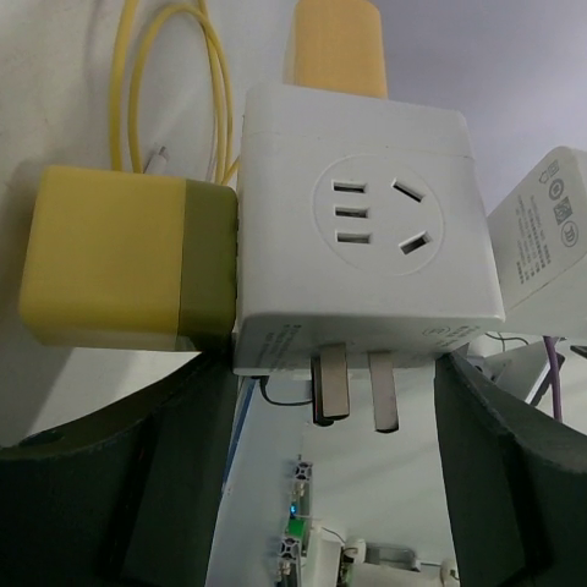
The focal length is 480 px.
The vertical direction in the picture that takes the yellow block at (336, 48) to the white adapter cube at (366, 250) is down.
The side of the image the yellow block at (336, 48) must move toward to reach the yellow plug at (130, 262) is the left.
For the white adapter cube at (366, 250) to get to the yellow plug at (130, 262), it must be dragged across the image to the left.
In this shot, the vertical image direction of the yellow block at (336, 48) with respect to the yellow plug at (130, 262) is up.
